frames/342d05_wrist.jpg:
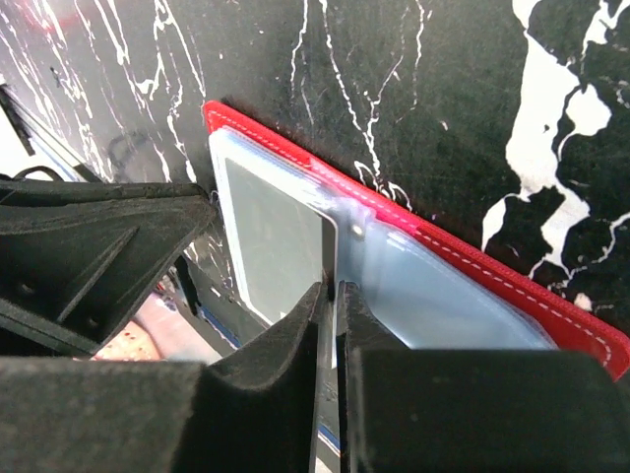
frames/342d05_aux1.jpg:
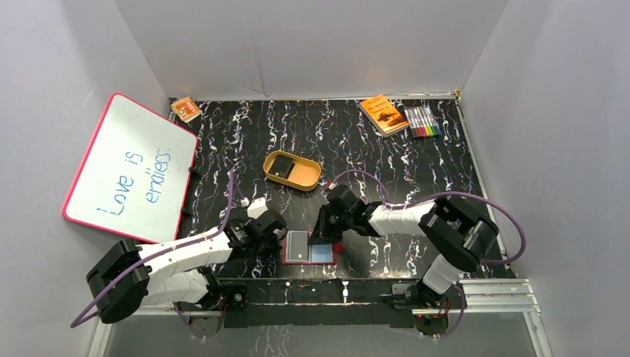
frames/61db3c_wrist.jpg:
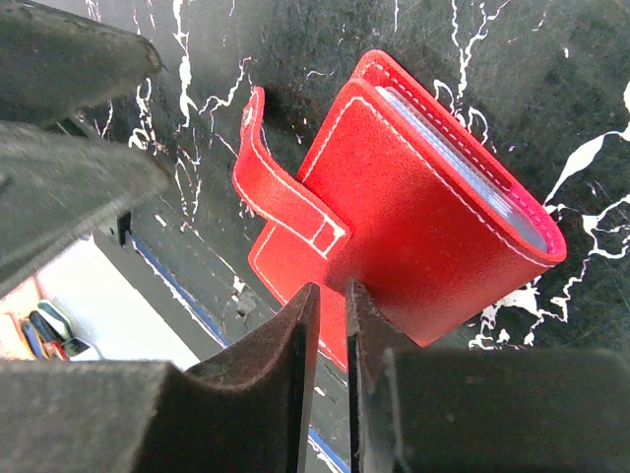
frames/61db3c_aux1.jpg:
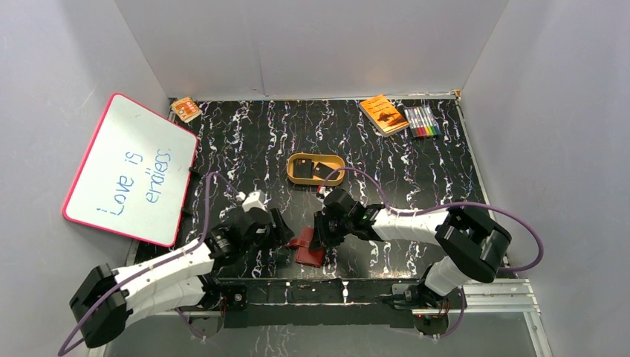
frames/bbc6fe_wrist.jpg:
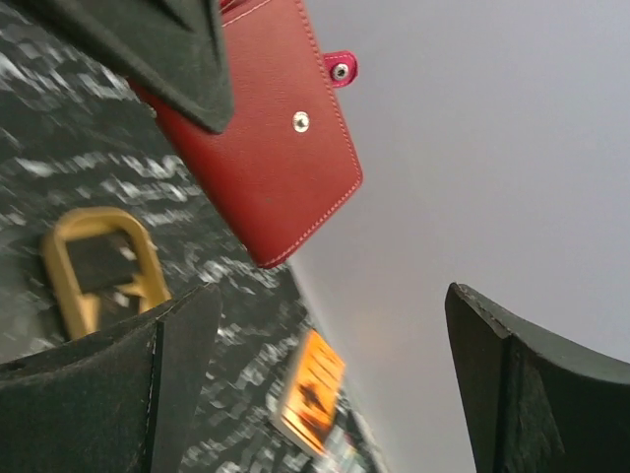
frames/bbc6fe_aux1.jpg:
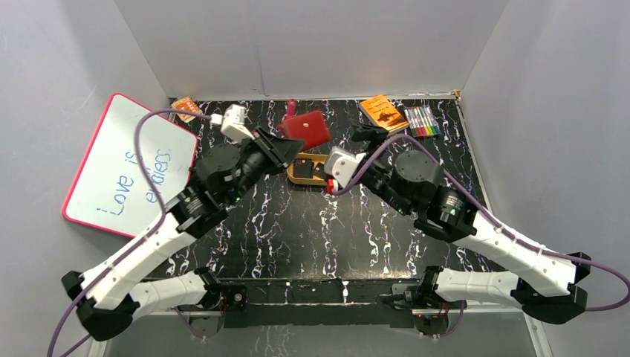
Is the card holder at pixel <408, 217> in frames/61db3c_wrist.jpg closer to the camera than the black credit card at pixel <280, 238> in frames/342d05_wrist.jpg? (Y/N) Y
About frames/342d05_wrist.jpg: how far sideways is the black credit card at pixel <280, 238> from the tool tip left 19 mm
